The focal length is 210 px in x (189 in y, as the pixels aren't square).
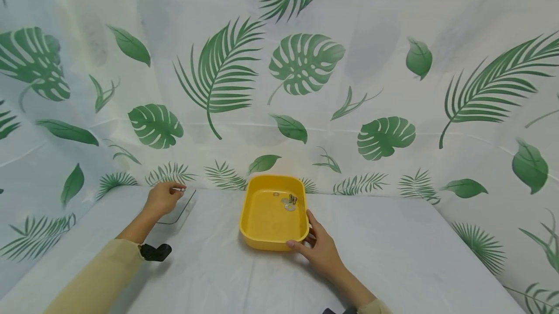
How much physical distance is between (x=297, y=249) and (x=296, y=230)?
0.369 ft

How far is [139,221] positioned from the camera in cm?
40.9

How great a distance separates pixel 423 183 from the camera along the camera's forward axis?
2.135ft

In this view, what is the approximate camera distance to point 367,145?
0.56 m

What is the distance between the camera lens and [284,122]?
533mm

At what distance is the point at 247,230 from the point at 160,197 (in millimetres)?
225

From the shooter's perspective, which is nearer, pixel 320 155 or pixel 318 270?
pixel 318 270

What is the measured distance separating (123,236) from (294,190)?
0.42 meters

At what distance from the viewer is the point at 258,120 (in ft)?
1.75

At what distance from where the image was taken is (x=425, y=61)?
0.43 meters

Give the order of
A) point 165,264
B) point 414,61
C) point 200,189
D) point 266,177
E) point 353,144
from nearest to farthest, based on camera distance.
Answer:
point 414,61 → point 165,264 → point 353,144 → point 266,177 → point 200,189

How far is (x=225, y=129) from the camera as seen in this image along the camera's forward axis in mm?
551

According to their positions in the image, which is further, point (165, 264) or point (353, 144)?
point (353, 144)

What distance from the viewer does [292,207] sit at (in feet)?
2.06

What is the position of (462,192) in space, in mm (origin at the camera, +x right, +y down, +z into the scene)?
(525, 107, 578)

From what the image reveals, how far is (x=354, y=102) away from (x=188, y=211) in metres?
0.54

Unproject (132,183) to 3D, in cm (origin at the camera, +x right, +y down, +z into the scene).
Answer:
(-45.4, 9.5, 69.3)

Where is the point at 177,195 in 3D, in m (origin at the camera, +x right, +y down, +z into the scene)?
(-0.238, 0.108, 0.539)

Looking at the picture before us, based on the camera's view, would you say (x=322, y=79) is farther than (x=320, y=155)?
No

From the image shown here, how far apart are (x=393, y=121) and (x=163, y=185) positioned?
58.8 centimetres

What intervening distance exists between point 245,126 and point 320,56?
24.7cm

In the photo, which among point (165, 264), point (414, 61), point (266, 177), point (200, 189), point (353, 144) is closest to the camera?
point (414, 61)

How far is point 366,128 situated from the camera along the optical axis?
522 mm
